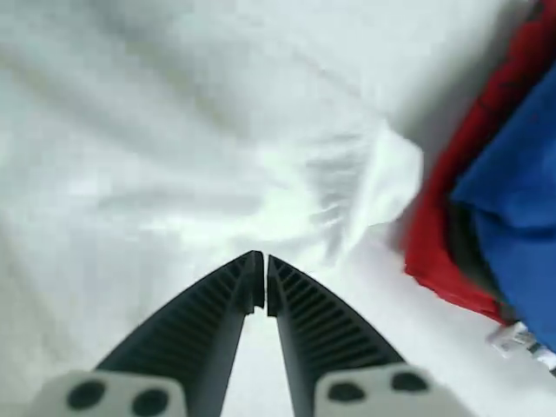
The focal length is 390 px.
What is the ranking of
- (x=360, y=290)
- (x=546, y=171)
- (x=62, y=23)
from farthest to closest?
(x=360, y=290)
(x=62, y=23)
(x=546, y=171)

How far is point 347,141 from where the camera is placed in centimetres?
18.3

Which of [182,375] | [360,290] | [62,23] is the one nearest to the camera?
[182,375]

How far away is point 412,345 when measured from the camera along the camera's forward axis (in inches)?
8.31

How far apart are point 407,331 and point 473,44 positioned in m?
0.143

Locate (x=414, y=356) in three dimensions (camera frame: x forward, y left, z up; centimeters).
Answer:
(21.3, -7.6, -8.2)

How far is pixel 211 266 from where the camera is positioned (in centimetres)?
19.2

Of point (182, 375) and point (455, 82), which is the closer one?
point (182, 375)

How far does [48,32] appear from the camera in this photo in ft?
0.536

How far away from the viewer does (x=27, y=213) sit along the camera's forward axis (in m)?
0.178

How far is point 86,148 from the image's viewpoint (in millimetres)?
174

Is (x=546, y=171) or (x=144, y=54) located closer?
(x=546, y=171)

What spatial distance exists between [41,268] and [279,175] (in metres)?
0.119

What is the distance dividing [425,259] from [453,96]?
0.075 metres

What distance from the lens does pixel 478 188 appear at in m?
0.151

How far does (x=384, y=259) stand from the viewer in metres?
0.198

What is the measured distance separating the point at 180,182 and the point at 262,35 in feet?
0.243

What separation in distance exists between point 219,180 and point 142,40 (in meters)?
0.067

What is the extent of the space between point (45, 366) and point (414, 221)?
194 millimetres

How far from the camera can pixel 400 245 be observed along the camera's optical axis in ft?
0.647

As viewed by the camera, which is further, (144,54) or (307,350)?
(144,54)

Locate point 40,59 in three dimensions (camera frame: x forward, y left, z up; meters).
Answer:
(0.165, 0.097, 0.060)

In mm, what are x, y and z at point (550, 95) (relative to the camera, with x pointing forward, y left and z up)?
(147, -103, 40)
